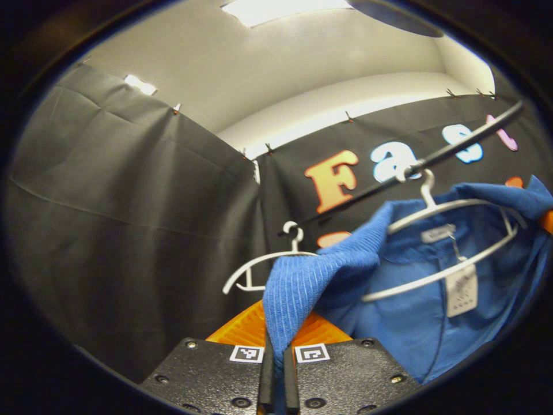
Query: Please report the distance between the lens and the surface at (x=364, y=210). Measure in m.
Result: approx. 0.707 m
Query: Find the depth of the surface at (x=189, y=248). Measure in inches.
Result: approx. 23.5 in
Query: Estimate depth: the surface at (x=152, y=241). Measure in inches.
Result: approx. 18.9 in
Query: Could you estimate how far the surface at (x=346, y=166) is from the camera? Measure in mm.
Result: approx. 833 mm
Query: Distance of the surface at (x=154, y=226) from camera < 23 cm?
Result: no
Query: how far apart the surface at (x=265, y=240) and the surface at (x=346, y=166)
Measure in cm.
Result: approx. 60.3 cm
